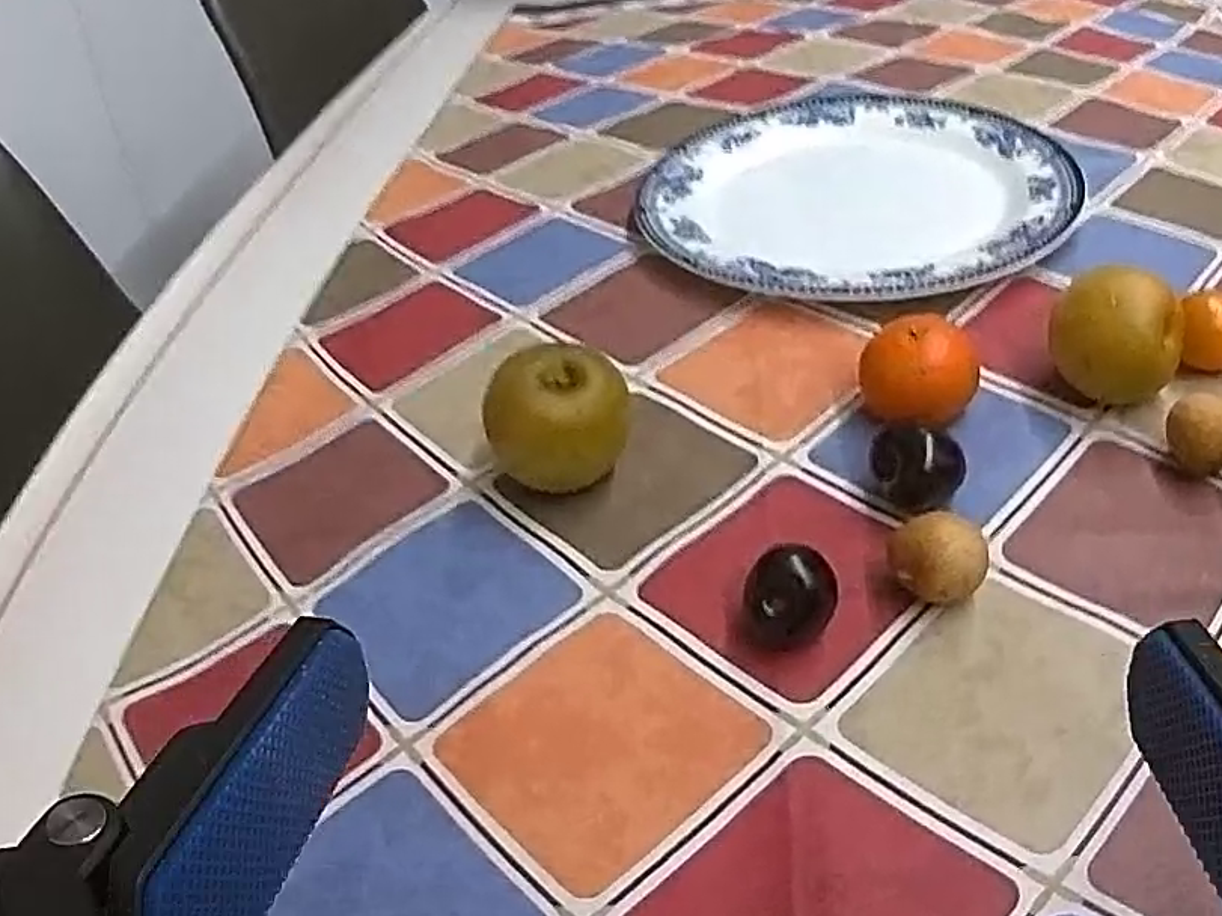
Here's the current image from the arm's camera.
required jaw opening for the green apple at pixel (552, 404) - 1.8 inches.
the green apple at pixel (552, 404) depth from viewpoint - 10.9 inches.
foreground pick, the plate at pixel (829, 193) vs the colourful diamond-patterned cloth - The colourful diamond-patterned cloth.
